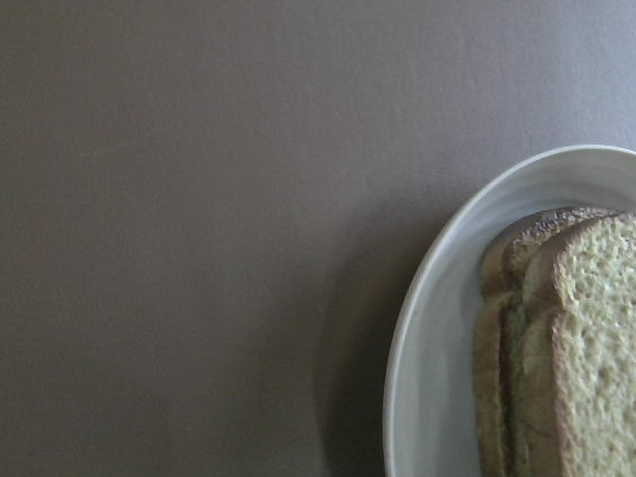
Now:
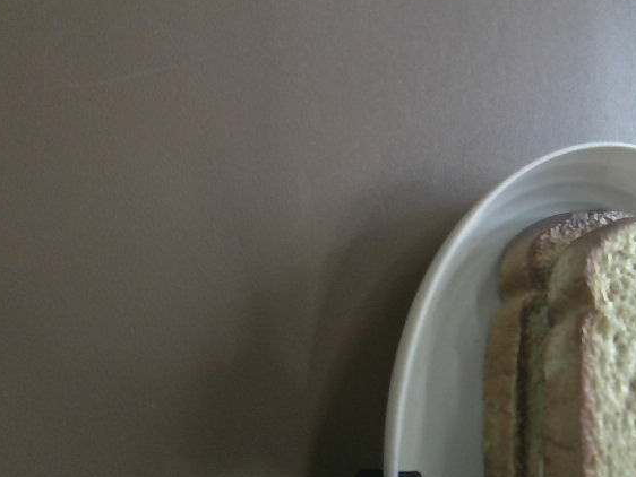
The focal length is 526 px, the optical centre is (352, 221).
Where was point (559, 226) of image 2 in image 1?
[530, 229]
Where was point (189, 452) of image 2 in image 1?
[220, 464]
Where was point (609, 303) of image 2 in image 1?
[575, 302]
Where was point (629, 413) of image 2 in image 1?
[599, 398]
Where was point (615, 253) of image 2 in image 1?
[579, 255]
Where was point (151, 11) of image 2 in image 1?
[142, 77]
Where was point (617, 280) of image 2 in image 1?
[582, 280]
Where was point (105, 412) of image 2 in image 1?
[145, 438]
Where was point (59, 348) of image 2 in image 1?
[99, 390]
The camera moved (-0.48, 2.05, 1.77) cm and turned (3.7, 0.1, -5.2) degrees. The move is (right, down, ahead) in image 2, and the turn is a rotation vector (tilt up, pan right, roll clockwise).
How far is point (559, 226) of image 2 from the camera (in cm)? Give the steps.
Match in image 1: (530, 229)
Lens distortion: small
With the camera's turn undone = (530, 229) rotated by (-3.7, -0.1, 5.2) degrees = (527, 279)
Shift in y = 279 - 226 = 53 px
Pixels from centre = 279 - 221 = 58 px
Depth = (focal length · move down - pixels from centre · move ahead) / shift = (526 · 2.05 - 58 · 1.77) / 53 = (1078.3 - 102.66) / 53 = 975.64 / 53 = 18.4 cm
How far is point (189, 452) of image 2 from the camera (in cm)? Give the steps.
Match in image 1: (220, 464)
Lens distortion: small
With the camera's turn undone = (220, 464) rotated by (-3.7, -0.1, 5.2) degrees = (191, 493)
Shift in y = 493 - 452 = 41 px
Pixels from centre = 493 - 221 = 272 px
Depth = (focal length · move down - pixels from centre · move ahead) / shift = (526 · 2.05 - 272 · 1.77) / 41 = (1078.3 - 481.44) / 41 = 596.86 / 41 = 14.6 cm
